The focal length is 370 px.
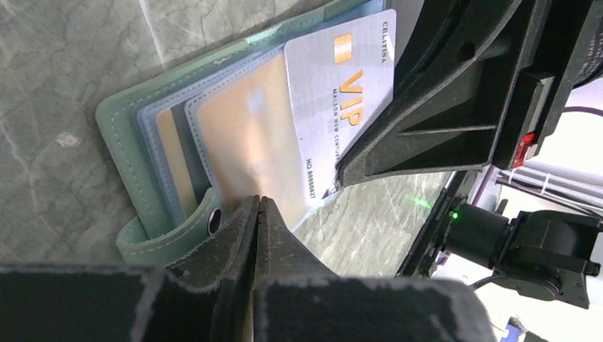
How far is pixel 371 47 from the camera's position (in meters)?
0.173

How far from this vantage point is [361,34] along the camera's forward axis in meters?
0.170

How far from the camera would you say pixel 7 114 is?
8.2 cm

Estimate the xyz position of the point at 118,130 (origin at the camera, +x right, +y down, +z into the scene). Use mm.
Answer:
(-52, -11, 103)

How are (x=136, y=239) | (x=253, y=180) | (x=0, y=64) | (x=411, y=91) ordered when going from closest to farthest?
(x=0, y=64) < (x=136, y=239) < (x=253, y=180) < (x=411, y=91)

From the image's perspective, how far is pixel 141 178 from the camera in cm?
11.2

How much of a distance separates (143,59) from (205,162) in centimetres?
3.9

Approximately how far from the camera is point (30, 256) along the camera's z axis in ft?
0.318

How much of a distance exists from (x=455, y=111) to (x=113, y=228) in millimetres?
164

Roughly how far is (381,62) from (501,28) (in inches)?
1.97

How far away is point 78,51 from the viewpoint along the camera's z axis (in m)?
0.090

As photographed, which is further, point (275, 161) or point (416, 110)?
point (416, 110)

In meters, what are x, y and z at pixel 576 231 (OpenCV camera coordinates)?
(0.268, 0.058, 0.383)

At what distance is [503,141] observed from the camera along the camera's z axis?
19.2cm

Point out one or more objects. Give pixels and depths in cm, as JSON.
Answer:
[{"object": "card holder", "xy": [125, 118], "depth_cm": 10.3}, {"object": "table", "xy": [13, 54], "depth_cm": 7.9}, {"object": "VIP card", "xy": [342, 80], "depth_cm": 16.8}]

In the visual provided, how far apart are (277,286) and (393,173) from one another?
171 mm

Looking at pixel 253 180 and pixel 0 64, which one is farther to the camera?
pixel 253 180

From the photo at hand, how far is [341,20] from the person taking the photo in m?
0.169
